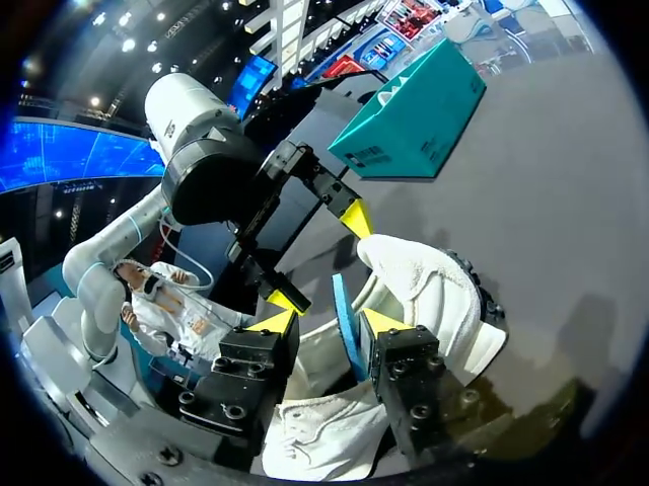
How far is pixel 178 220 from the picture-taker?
0.132 metres

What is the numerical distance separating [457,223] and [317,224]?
58.6cm

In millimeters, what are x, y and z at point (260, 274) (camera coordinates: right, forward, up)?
(-66, 196, -39)

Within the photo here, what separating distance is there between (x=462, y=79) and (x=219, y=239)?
263.7 centimetres

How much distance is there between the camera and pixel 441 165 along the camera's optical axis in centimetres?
31.9

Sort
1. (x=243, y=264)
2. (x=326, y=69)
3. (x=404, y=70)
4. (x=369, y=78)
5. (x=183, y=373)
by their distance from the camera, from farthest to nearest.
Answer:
(x=326, y=69), (x=369, y=78), (x=183, y=373), (x=404, y=70), (x=243, y=264)

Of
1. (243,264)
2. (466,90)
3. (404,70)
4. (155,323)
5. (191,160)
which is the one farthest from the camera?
(155,323)

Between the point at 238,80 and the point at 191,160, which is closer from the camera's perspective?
the point at 191,160

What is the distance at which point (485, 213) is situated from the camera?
0.635 feet

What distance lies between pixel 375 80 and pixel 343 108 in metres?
2.407

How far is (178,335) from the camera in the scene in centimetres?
90.3

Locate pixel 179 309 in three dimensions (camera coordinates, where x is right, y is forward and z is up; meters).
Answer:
(-0.858, 0.966, -0.437)

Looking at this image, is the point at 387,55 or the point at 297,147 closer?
the point at 297,147

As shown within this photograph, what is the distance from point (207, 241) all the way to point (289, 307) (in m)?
2.572

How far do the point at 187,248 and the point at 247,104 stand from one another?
464.6cm

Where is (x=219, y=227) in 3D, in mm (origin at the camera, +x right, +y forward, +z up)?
(-1312, 2347, 76)

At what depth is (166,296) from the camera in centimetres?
96.5

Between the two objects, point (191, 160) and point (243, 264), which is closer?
point (191, 160)

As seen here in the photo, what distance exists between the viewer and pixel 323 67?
17.351 ft

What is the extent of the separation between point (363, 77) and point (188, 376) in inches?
159.03

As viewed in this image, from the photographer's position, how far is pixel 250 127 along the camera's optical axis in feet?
7.332

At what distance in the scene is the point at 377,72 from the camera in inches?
93.19

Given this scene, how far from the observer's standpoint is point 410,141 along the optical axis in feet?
0.961
